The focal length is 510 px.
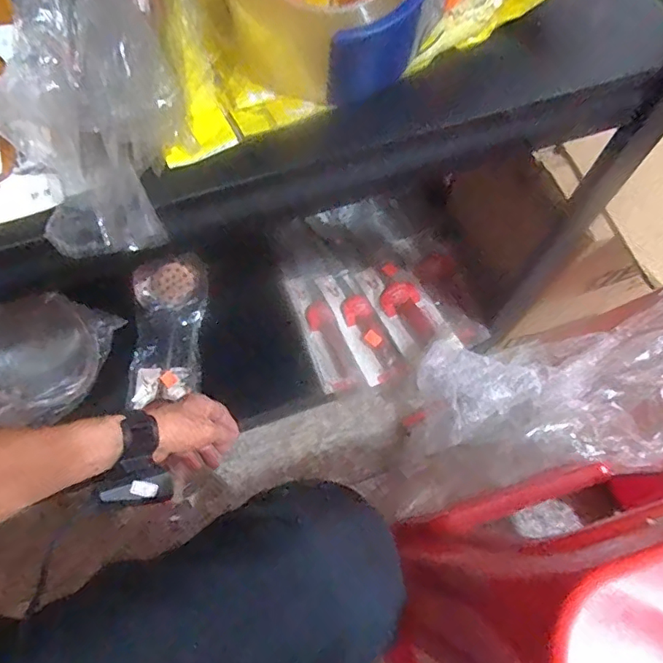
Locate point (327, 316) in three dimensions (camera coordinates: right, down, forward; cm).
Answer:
(-0.7, -2.2, 78.8)

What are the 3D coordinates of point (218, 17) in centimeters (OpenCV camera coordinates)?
(-7.3, -20.3, 33.4)

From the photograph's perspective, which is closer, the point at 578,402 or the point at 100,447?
the point at 100,447

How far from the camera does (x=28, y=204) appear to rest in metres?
0.28

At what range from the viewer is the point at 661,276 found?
51.3cm

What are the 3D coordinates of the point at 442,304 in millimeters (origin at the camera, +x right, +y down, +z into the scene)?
(165, -40, 768)

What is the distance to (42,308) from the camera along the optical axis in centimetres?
71.8

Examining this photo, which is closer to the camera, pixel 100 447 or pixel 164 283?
pixel 100 447

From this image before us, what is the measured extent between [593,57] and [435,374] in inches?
15.57

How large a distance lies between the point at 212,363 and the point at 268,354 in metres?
0.08

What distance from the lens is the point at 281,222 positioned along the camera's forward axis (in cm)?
81.1

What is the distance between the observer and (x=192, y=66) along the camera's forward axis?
13.09 inches

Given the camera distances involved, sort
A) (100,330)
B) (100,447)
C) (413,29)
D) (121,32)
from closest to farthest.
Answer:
(121,32)
(413,29)
(100,447)
(100,330)

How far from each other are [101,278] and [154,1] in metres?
0.49

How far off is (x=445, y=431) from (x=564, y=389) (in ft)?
0.61

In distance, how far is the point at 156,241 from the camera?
11.58 inches

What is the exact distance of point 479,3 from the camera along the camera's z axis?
347 millimetres

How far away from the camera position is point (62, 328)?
2.461 ft

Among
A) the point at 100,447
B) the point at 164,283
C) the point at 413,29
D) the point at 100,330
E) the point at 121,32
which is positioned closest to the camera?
the point at 121,32

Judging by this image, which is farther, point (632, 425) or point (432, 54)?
point (632, 425)

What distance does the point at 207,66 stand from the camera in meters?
0.34

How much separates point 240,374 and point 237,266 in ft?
0.57

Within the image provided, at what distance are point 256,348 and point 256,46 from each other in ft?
1.68
